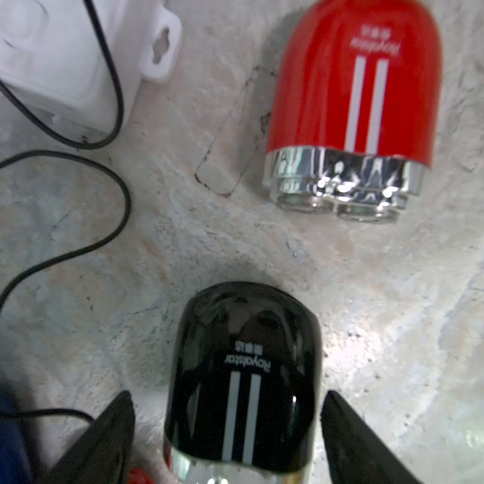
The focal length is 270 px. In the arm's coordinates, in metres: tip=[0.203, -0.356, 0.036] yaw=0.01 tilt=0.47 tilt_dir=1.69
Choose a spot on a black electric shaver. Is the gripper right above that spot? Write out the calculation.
Black electric shaver: pixel (243, 368)
Spot straight below the gripper: (227, 399)
Offset right in the picture: about 0.005 m
Offset up in the picture: about 0.015 m
Picture right, in the arm's axes = (cos(yaw), sin(yaw)) = (cos(0.01), sin(0.01)) = (1.000, 0.010)
Picture up, in the arm's axes = (-sin(yaw), cos(yaw)) = (-0.010, 1.000)
Move = offset right * picture right + offset up * picture up = 0.005 * (1.000, 0.010) + 0.015 * (-0.010, 1.000) = (0.005, 0.015) m
Goal = tip + move = (0.203, -0.356) + (0.005, 0.015) = (0.208, -0.341) m
Length of the move = sqrt(0.005^2 + 0.015^2) = 0.016 m
Lined up (within 0.02 m)? 0.016 < 0.02, so yes
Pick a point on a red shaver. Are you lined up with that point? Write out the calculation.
Red shaver: pixel (352, 96)
Spot straight below the gripper: (227, 399)
Offset right in the picture: about 0.041 m
Offset up in the picture: about 0.095 m
Picture right, in the arm's axes = (cos(yaw), sin(yaw)) = (cos(0.01), sin(0.01)) = (1.000, 0.010)
Picture up, in the arm's axes = (-sin(yaw), cos(yaw)) = (-0.010, 1.000)
Move = offset right * picture right + offset up * picture up = 0.041 * (1.000, 0.010) + 0.095 * (-0.010, 1.000) = (0.040, 0.095) m
Goal = tip + move = (0.203, -0.356) + (0.040, 0.095) = (0.243, -0.261) m
Length of the move = sqrt(0.040^2 + 0.095^2) = 0.103 m
Lined up (within 0.02 m)? 0.103 >= 0.02, so no
